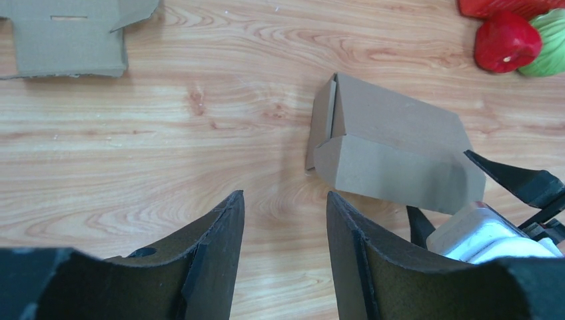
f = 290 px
In this picture, the cardboard at pixel x=389, y=143 is left of the gripper or right? right
Robot, how far forward along the gripper's axis is the cardboard at pixel x=389, y=143 from your fingertips? 4in
